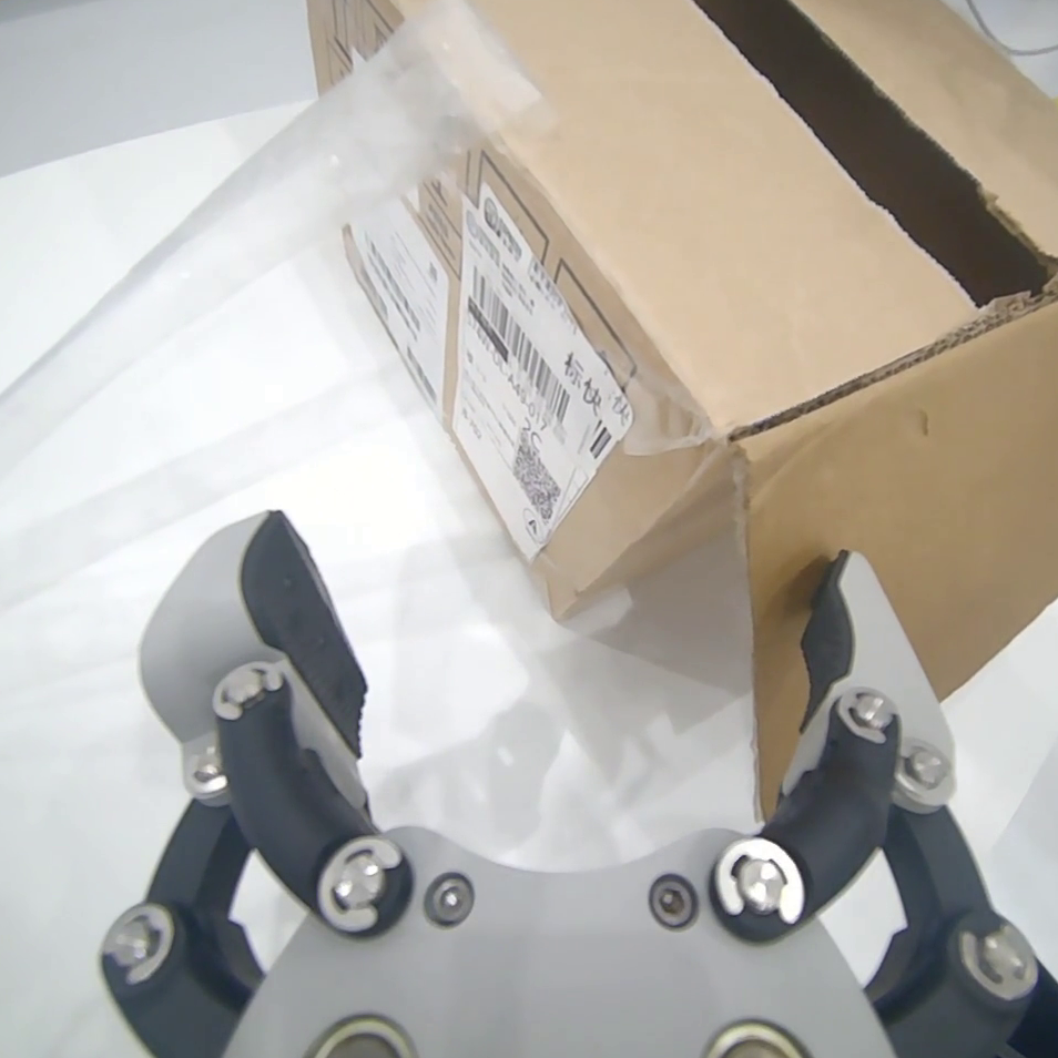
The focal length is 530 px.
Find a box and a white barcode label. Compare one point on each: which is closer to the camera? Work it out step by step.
Box: at (802, 276), depth ≈ 11.9 cm
White barcode label: at (541, 410), depth ≈ 18.0 cm
Depths: 11.9 < 18.0
Answer: box
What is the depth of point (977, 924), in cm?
6.6
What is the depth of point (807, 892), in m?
0.062
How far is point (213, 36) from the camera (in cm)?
127.7
